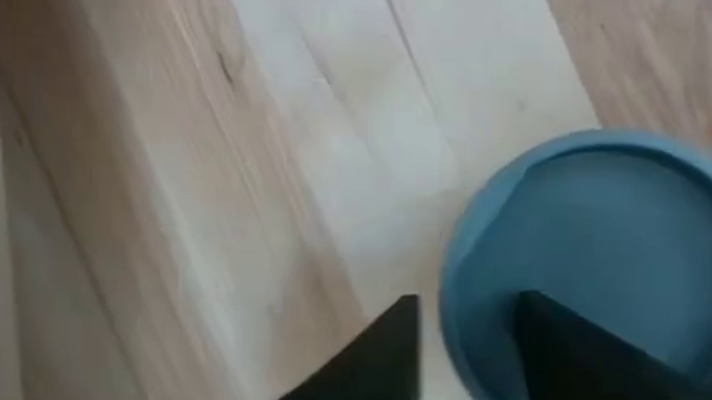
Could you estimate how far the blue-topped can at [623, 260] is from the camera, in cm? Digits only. 10.5
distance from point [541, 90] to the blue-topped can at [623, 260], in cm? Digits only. 6.3
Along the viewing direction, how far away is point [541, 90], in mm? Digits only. 149
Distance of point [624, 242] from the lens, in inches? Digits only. 4.1
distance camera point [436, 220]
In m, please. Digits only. 0.153
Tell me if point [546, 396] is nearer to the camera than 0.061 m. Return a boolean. False
